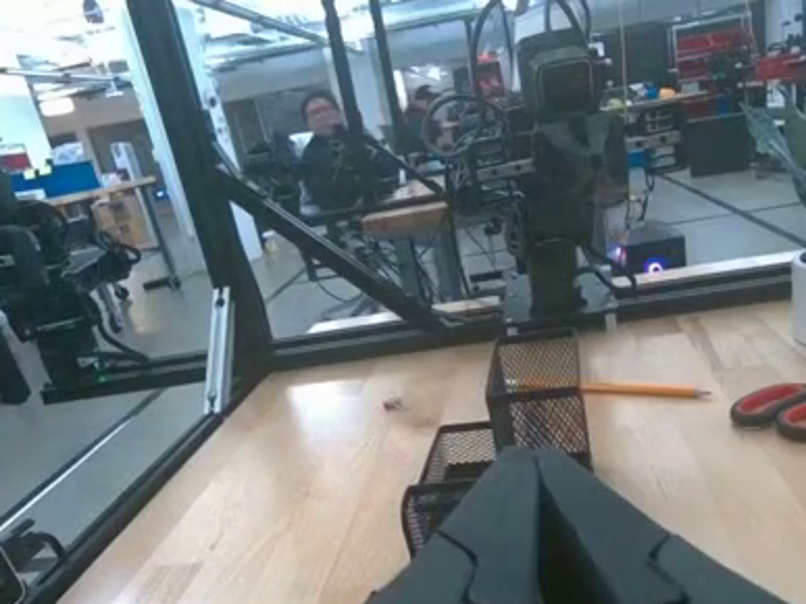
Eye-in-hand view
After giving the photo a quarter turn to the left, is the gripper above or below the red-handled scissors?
below
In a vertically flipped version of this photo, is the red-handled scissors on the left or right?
right
